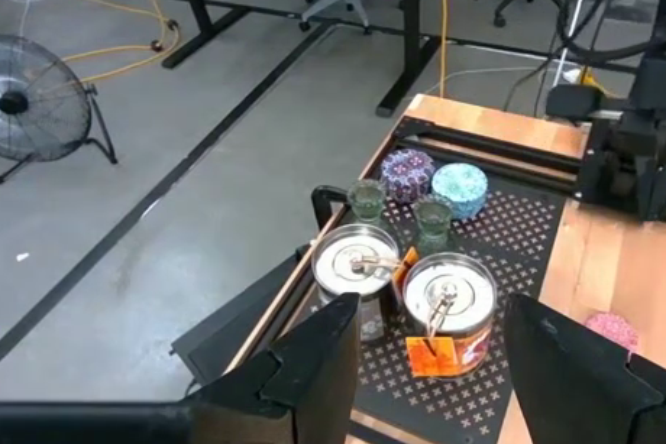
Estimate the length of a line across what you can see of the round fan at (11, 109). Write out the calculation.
Real span ~ 49.5 cm
Endpoints: (7, 36), (15, 160)
Apparent span = sqrt((15 - 7)**2 + (160 - 36)**2) = 124 px
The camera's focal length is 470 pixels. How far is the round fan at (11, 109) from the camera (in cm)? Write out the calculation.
Distance = focal length * real span / apparent span = 470 * 49.5 / 124 = 187.6 cm
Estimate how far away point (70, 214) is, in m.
1.927
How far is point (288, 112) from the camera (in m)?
2.336
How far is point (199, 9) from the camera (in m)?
2.772
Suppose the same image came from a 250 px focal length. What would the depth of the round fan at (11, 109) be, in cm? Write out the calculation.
Distance = focal length * real span / apparent span = 250 * 49.5 / 124 = 99.8 cm
